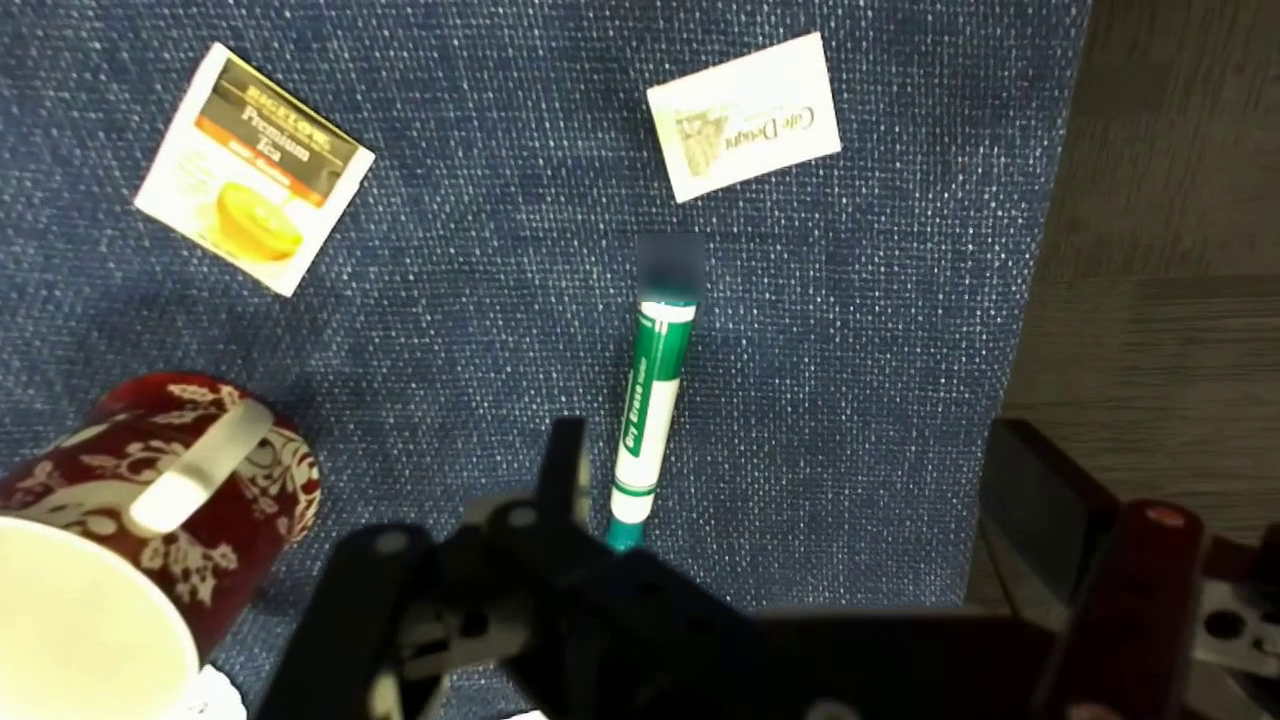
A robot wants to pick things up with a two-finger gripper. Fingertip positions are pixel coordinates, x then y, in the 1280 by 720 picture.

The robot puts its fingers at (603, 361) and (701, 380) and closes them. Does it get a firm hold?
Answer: Yes

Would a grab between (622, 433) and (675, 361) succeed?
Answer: No

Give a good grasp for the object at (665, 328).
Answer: [[595, 401], [696, 415]]

